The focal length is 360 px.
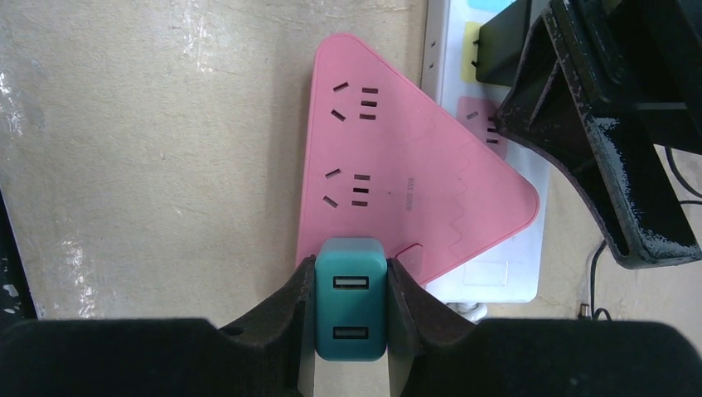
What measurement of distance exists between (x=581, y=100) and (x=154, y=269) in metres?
0.197

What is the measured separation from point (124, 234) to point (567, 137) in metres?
0.206

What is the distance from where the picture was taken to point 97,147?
16.7 cm

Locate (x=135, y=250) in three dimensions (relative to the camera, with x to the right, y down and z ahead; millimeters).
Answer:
(-104, 25, 174)

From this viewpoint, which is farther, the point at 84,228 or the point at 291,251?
the point at 291,251

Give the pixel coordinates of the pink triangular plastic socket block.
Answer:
(397,182)

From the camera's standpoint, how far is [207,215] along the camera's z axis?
185 millimetres

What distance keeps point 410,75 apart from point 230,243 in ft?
0.486

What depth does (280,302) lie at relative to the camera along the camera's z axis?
0.309 ft

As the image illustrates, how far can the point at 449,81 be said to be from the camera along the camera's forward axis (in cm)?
20.3

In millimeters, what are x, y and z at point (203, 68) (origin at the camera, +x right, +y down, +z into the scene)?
(-74, -65, 183)

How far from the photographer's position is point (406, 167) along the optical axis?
0.554 feet

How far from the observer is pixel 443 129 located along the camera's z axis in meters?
0.172

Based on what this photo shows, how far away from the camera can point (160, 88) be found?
6.91 inches

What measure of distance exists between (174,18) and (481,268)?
215mm

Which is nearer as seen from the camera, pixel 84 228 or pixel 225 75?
pixel 84 228

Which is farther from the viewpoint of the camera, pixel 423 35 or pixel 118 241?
pixel 423 35

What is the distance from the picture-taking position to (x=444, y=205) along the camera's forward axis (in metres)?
0.171
